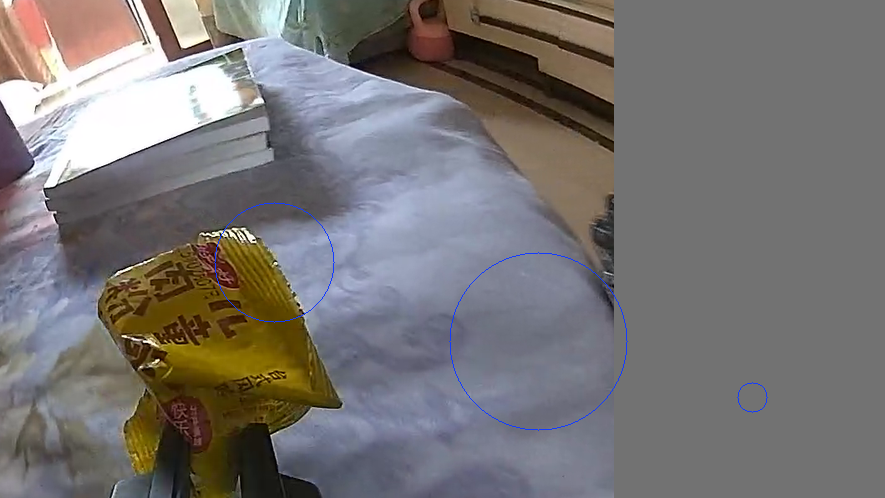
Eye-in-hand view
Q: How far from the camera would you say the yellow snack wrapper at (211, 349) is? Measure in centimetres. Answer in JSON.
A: {"value_cm": 10.3}
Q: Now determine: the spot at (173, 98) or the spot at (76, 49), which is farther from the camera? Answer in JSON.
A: {"value": "spot at (76, 49)"}
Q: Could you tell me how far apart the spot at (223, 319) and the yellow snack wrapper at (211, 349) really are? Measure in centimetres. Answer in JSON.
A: {"value_cm": 0.8}
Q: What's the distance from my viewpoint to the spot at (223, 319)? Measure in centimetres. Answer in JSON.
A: {"value_cm": 10.8}
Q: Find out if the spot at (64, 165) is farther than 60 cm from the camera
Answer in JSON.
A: {"value": false}
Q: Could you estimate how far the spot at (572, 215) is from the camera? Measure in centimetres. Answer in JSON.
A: {"value_cm": 94.7}
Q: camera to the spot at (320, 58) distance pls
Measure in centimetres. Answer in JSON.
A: {"value_cm": 45.4}
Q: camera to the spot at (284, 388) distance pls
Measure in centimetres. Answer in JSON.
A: {"value_cm": 10.1}
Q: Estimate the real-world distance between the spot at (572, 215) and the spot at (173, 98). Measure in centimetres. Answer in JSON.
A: {"value_cm": 85.7}
